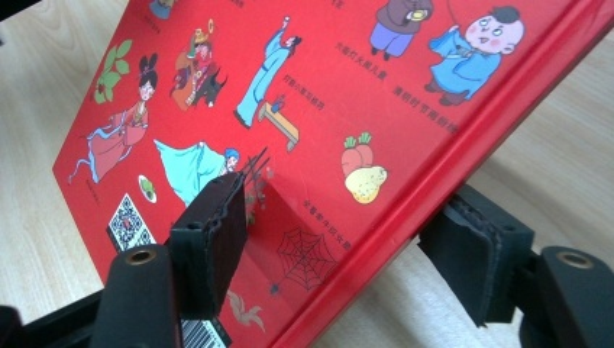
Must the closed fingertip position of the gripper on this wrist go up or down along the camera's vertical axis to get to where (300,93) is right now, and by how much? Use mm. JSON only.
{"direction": "up", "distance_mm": 31}

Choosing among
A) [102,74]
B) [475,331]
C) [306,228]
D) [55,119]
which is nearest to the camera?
[306,228]

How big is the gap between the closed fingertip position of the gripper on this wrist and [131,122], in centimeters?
9.5

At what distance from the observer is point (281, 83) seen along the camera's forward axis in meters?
0.09

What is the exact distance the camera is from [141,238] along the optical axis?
0.13 metres

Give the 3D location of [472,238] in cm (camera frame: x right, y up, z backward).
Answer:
(3.7, -1.4, -6.8)

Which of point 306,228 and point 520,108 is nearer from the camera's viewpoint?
point 520,108

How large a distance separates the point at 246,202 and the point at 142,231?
6.2 centimetres

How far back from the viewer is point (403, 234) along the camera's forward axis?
0.07 m

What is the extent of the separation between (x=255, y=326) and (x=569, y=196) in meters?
0.16

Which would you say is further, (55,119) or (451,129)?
(55,119)

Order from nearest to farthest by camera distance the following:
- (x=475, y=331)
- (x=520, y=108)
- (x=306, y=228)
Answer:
1. (x=520, y=108)
2. (x=306, y=228)
3. (x=475, y=331)

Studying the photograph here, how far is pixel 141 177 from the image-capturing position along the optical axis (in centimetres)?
13.0

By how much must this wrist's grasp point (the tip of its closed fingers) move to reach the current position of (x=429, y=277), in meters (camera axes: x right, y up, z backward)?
(0.047, -0.038, -0.029)

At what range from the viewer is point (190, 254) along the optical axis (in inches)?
2.47

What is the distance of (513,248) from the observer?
2.49 inches

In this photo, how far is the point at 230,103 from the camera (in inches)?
4.31

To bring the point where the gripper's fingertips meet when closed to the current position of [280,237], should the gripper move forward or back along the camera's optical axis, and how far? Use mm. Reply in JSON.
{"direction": "back", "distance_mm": 24}

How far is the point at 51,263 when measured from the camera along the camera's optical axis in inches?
6.69

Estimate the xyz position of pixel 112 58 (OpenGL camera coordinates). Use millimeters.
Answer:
(-96, 58, -155)

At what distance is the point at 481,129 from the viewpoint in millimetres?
64

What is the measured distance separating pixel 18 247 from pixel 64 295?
0.05 metres

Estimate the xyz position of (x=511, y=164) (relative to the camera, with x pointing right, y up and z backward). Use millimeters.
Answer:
(107, 5, -161)

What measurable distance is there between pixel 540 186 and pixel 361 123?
5.08 inches

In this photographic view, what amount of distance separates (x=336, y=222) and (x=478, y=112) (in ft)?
0.13
